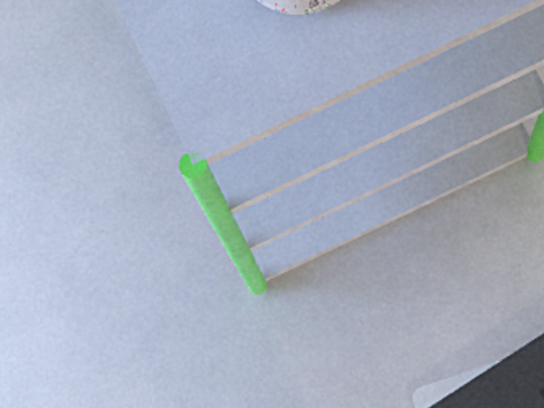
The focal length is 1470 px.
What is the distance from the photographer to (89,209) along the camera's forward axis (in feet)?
4.184

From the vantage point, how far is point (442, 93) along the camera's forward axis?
0.974 meters

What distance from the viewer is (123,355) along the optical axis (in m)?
1.245

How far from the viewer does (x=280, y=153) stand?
0.974 meters

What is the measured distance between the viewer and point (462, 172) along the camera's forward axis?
124.2 cm

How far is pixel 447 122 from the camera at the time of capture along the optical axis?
111.1cm

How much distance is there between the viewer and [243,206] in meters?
0.977

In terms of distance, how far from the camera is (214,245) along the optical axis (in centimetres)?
126.0
